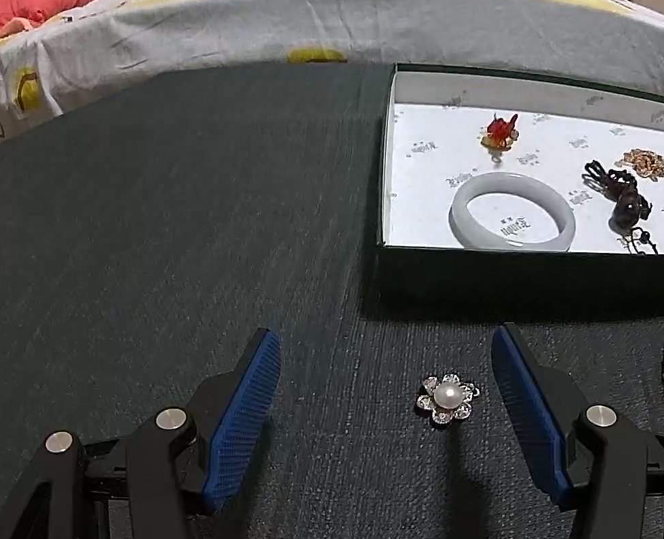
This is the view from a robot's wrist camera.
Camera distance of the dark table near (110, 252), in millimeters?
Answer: 220 mm.
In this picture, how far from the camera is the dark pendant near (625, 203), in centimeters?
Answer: 19.3 cm.
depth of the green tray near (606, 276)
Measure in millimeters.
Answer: 149 mm.
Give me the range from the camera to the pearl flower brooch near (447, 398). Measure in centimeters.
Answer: 14.2 cm.
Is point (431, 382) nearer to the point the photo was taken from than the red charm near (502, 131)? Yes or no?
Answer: Yes.
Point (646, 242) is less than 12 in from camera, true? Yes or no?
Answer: Yes.
